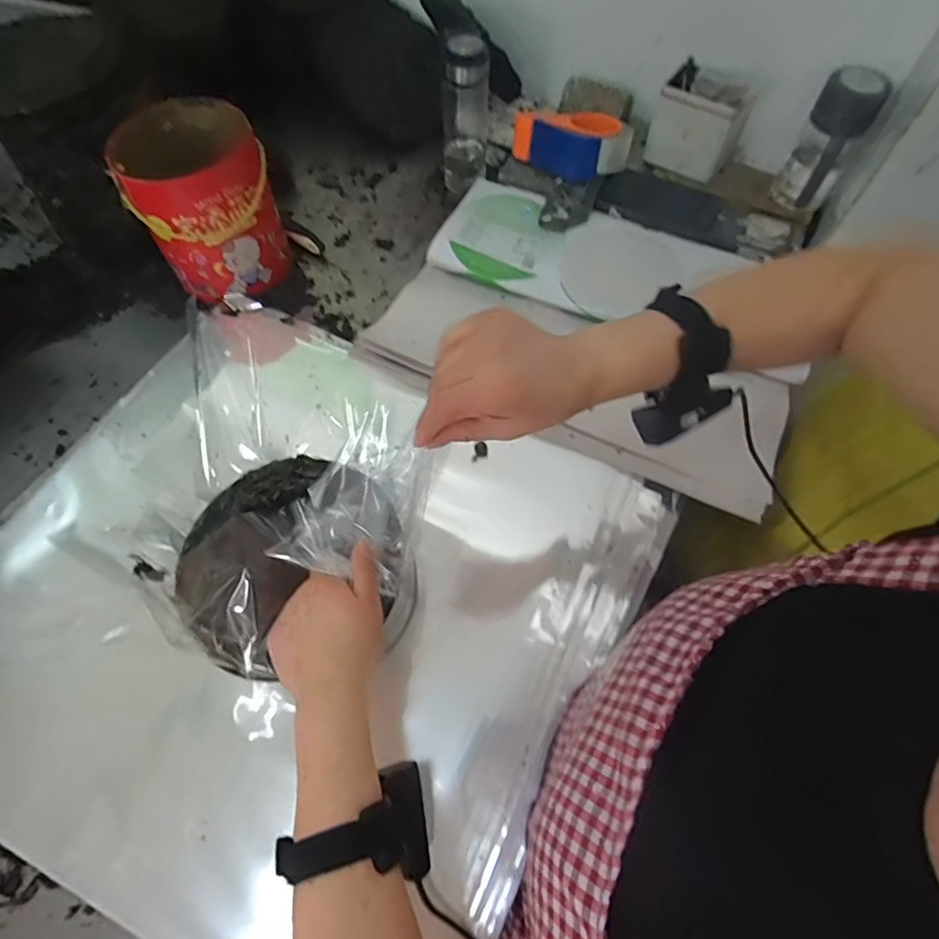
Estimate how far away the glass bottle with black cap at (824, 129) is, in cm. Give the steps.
Opposite edges: (870, 67), (786, 207)
Actual span ≈ 23.2 cm
Span in the image = √((870 − 786)² + (207 − 67)²) = 163 px
Focal length ≈ 540 px
Depth = focal length × actual span / span in the image = 540 × 23.2 / 163 = 76.9 cm
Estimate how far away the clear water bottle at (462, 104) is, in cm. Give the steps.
Opposite edges: (466, 32), (463, 194)
Actual span ≈ 24.8 cm
Span in the image = √((466 − 463)² + (194 − 32)²) = 162 px
Depth = focal length × actual span / span in the image = 540 × 24.8 / 162 = 82.7 cm
